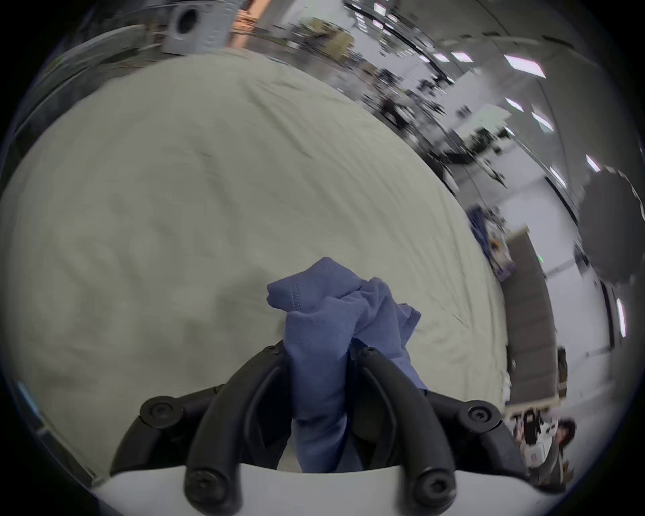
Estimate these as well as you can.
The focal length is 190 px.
Tell me whether pixel x=286, y=227 is closer to the camera than pixel x=402, y=392.

No.

Tell me whether pixel x=330, y=201 is closer to the camera than pixel x=217, y=384.

No.

Tell me whether pixel x=410, y=263 is closer to the camera than pixel x=210, y=212.

No.

Q: distance between pixel x=410, y=263 and pixel x=210, y=212?

31.1 centimetres.

What's the camera depth reading for pixel x=225, y=350?

12.5 centimetres.

